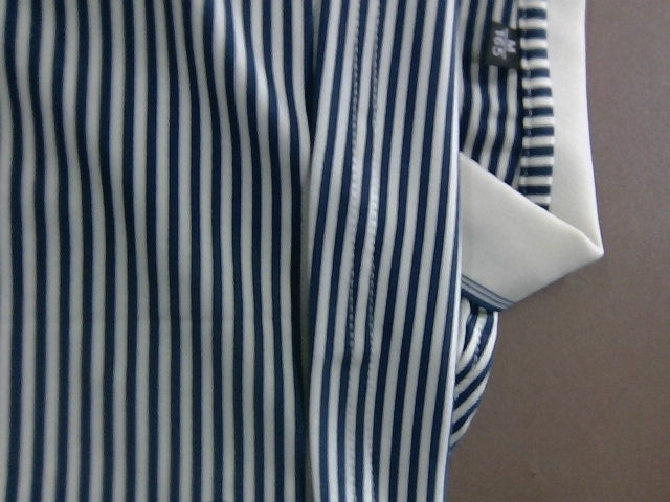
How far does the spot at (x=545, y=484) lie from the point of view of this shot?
177 millimetres
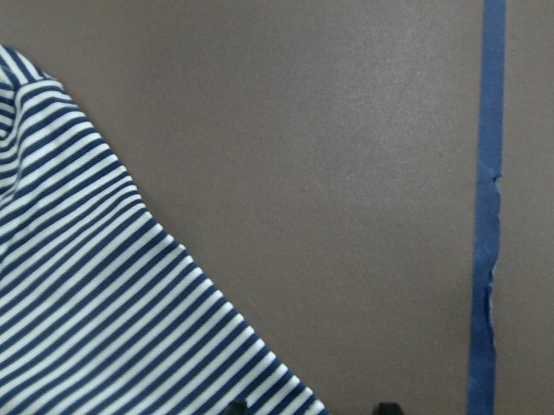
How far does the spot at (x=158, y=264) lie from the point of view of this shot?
159 millimetres
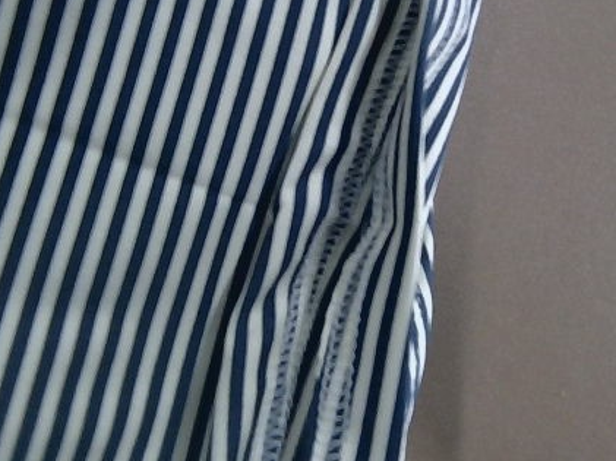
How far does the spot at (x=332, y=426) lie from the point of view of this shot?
148 millimetres
